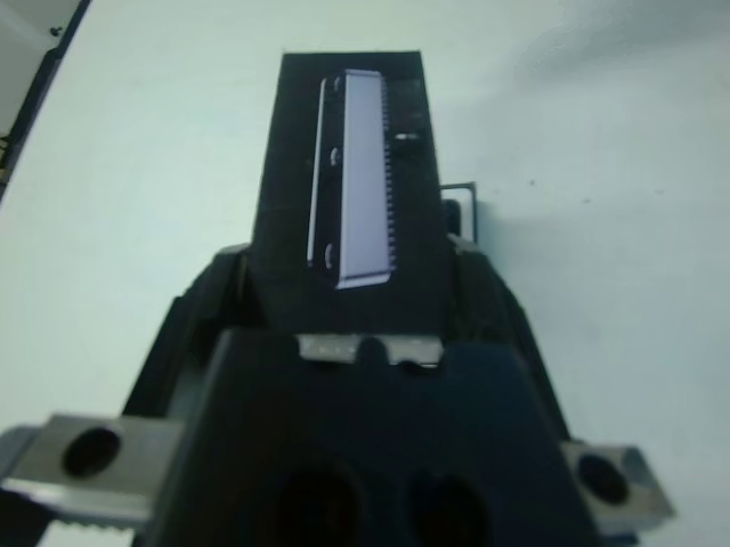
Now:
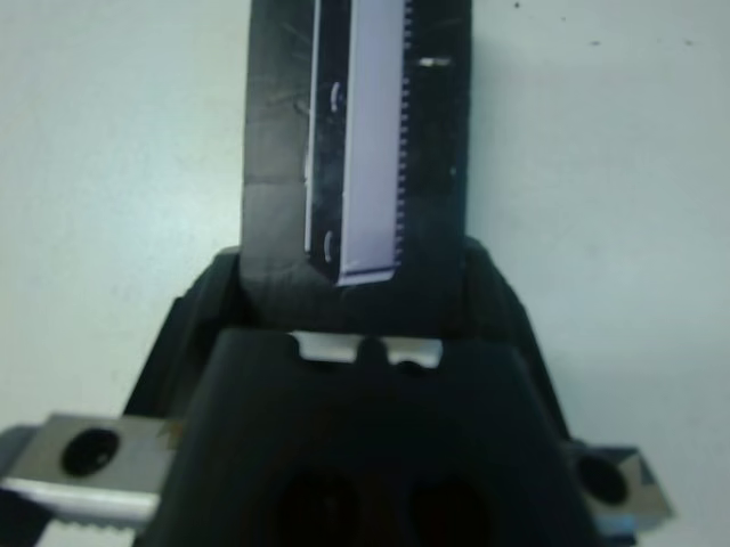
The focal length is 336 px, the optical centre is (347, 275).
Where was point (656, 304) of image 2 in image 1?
[659, 389]
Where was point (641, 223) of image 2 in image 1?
[639, 331]
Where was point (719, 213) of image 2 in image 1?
[706, 320]
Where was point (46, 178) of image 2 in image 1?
hidden
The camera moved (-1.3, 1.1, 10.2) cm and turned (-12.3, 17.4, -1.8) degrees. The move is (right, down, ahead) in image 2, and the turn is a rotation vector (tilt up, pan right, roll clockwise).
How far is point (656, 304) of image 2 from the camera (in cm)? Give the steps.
Same point in image 1: (659, 389)
Lens distortion: small
Without the rotation = (659, 389) rotated by (12.3, -17.4, 1.8) degrees = (497, 305)
Shift in x = 497 − 656 = -159 px
Pixels from centre = 497 − 347 = 150 px
Depth = (focal length × move right − pixels from centre × move ahead) ÷ shift = (336 × (-1.3) − 150 × 10.2) ÷ (-159) = (-436.8 − 1530) ÷ (-159) = -1966.8 ÷ (-159) = 12.4 cm
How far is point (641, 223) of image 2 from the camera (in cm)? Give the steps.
Same point in image 1: (639, 331)
Lens distortion: small
Without the rotation = (639, 331) rotated by (12.3, -17.4, 1.8) degrees = (491, 260)
Shift in x = 491 − 641 = -150 px
Pixels from centre = 491 − 347 = 144 px
Depth = (focal length × move right − pixels from centre × move ahead) ÷ shift = (336 × (-1.3) − 144 × 10.2) ÷ (-150) = (-436.8 − 1468.8) ÷ (-150) = -1905.6 ÷ (-150) = 12.7 cm
